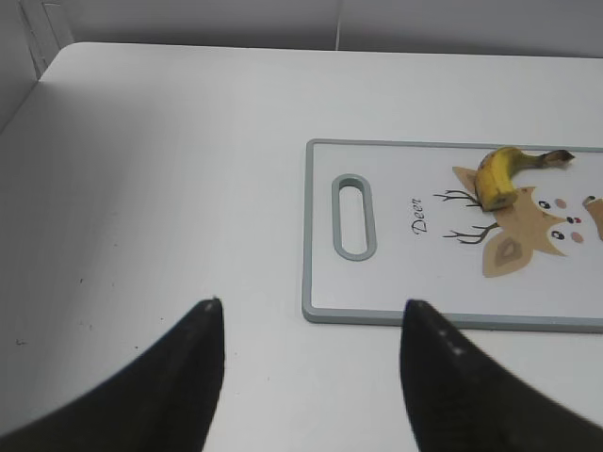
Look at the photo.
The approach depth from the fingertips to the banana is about 12.7 inches.
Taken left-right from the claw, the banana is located 7.0 inches right.
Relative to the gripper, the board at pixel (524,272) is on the right.
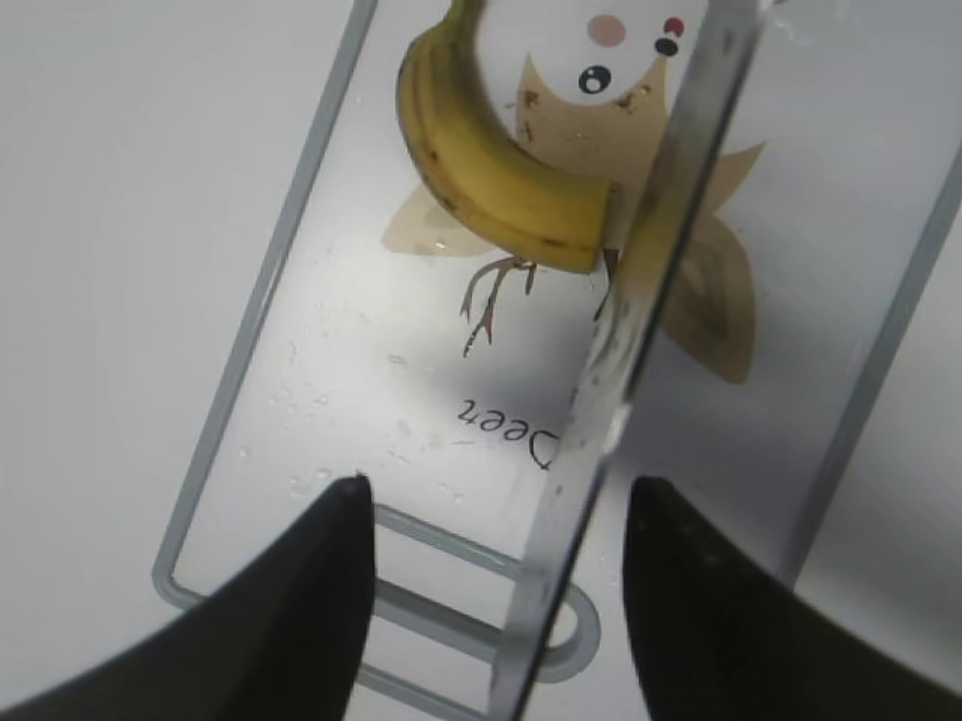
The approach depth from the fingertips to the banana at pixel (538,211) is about 5.4 inches.
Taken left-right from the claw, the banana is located 0.6 inches right.
